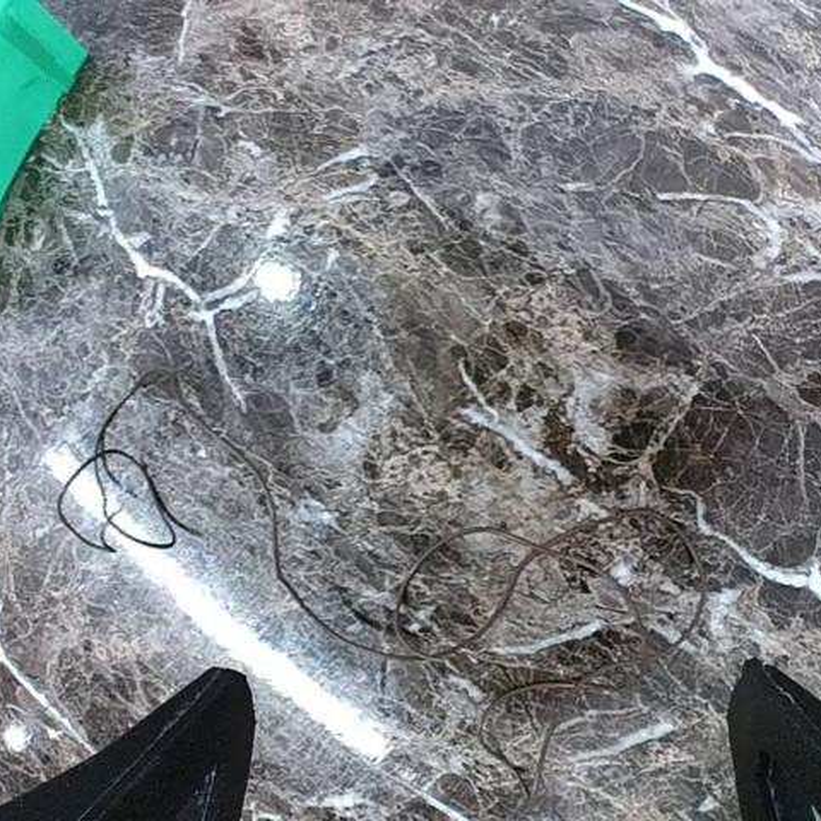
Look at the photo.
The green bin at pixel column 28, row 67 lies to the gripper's left.
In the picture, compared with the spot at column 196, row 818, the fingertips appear higher.
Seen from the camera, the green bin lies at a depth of 0.213 m.
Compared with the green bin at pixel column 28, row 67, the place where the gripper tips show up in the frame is lower.
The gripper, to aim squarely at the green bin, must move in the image up.
